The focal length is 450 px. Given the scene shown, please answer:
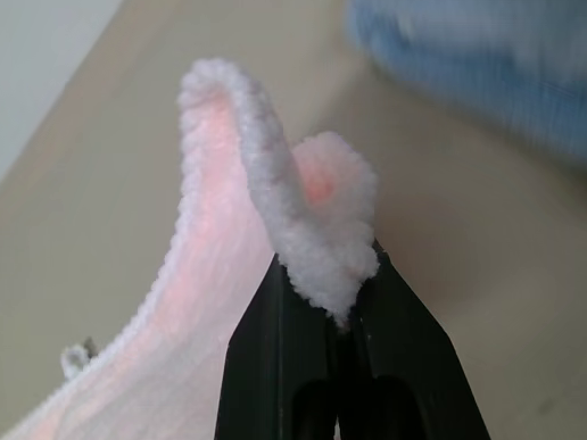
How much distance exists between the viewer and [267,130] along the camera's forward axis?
0.247 feet

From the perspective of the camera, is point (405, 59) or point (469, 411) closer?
point (469, 411)

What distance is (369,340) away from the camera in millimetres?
62

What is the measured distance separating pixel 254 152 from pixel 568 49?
0.08 meters

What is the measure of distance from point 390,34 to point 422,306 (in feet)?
0.42

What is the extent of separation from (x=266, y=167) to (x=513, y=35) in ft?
0.28

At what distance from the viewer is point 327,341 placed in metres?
0.06

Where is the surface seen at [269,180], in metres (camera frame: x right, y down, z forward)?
(-0.004, -0.006, 0.072)

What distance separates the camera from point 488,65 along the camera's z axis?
0.430ft

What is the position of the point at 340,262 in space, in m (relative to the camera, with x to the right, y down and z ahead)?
(0.007, 0.006, 0.067)

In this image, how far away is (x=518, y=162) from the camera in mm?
133

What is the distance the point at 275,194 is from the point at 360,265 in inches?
0.67

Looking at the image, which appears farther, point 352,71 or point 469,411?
point 352,71

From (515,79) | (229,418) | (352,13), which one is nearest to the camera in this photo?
(229,418)

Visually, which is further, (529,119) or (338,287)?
(529,119)

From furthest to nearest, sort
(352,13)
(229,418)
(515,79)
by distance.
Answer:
(352,13) → (515,79) → (229,418)

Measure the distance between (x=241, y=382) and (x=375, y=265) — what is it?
26mm

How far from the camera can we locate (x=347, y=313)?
6.6 cm

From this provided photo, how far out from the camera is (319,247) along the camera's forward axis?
69mm

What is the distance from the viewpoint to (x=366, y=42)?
180mm

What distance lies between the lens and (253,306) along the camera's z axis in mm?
67

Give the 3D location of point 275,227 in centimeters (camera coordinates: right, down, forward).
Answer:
(-0.3, 0.1, 7.1)
